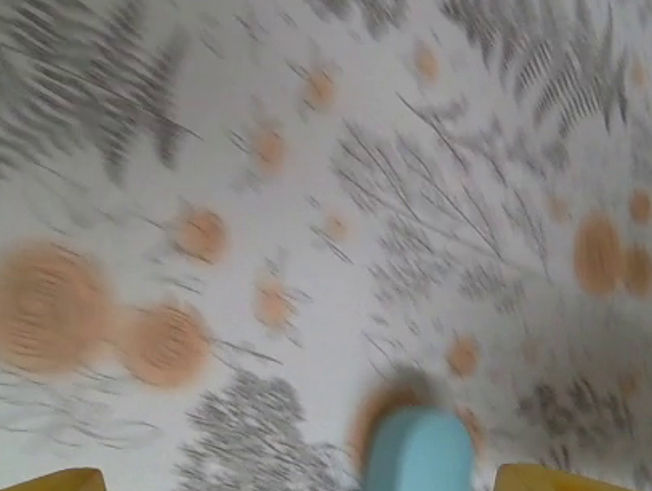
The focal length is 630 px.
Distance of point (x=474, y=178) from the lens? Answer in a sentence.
Its depth is about 30.0 centimetres.
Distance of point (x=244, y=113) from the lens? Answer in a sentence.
Its depth is about 23.0 centimetres.
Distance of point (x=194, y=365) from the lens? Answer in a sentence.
Its depth is about 21.1 centimetres.
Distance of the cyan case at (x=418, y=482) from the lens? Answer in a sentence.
Its depth is about 23.5 centimetres.
